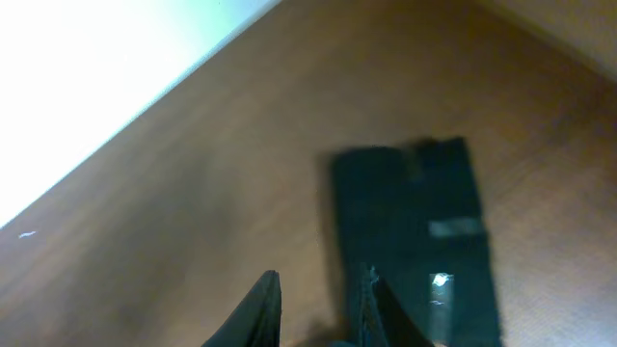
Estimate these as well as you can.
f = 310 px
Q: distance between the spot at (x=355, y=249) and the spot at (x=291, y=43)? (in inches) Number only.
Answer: 11.8
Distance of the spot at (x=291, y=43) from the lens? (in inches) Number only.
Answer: 17.6
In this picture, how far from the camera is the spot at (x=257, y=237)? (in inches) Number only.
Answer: 14.1
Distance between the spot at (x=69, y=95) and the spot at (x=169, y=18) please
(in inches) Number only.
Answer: 6.7
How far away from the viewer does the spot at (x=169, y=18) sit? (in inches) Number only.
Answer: 16.2
